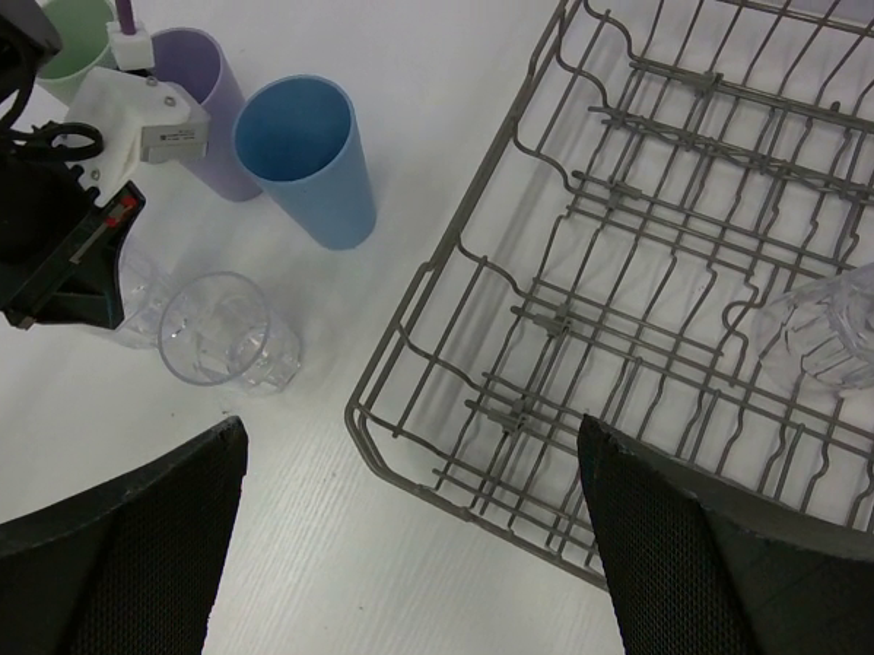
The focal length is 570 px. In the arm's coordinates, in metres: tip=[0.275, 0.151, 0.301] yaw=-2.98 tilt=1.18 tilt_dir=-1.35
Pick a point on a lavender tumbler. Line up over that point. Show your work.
Lavender tumbler: at (190, 57)
Spot straight below the gripper: (470, 496)
Error right in the image: about -0.199 m
Error up in the image: about 0.328 m
Image right, in the arm's axes = (cos(yaw), sin(yaw)) = (cos(-2.98), sin(-2.98)) = (-0.987, -0.161)
Image up, in the arm's axes = (-sin(yaw), cos(yaw)) = (0.161, -0.987)
Move = error right * image right + error up * image up = -0.199 * (-0.987, -0.161) + 0.328 * (0.161, -0.987) = (0.249, -0.292) m
Goal = tip + move = (0.275, 0.151) + (0.249, -0.292) = (0.524, -0.141) m
Length of the move = sqrt(0.249^2 + (-0.292)^2) = 0.384 m
Already lined up (within 0.02 m)? 0.384 >= 0.02, so no
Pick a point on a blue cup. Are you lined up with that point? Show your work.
Blue cup: at (296, 137)
Spot straight below the gripper: (470, 496)
Error right in the image: about -0.119 m
Error up in the image: about 0.265 m
Image right, in the arm's axes = (cos(yaw), sin(yaw)) = (cos(-2.98), sin(-2.98)) = (-0.987, -0.161)
Image up, in the arm's axes = (-sin(yaw), cos(yaw)) = (0.161, -0.987)
Move = error right * image right + error up * image up = -0.119 * (-0.987, -0.161) + 0.265 * (0.161, -0.987) = (0.160, -0.242) m
Goal = tip + move = (0.275, 0.151) + (0.160, -0.242) = (0.435, -0.091) m
Length of the move = sqrt(0.160^2 + (-0.242)^2) = 0.290 m
Lined up (within 0.02 m)? 0.290 >= 0.02, so no
